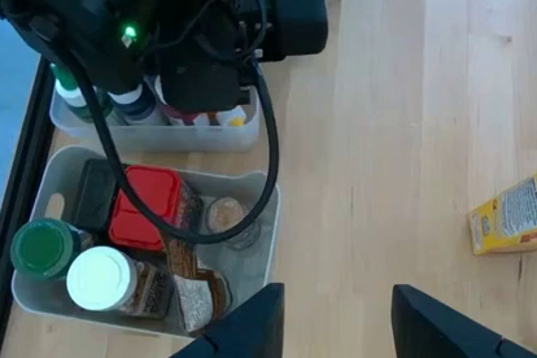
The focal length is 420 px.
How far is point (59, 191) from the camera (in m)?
0.356
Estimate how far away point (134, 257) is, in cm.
36.2
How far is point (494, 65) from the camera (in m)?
0.446
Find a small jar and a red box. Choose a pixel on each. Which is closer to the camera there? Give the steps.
Small jar: pixel (114, 283), depth: about 28.7 cm
Red box: pixel (155, 180), depth: about 33.3 cm
Comparison: 28.7 < 33.3
Answer: small jar
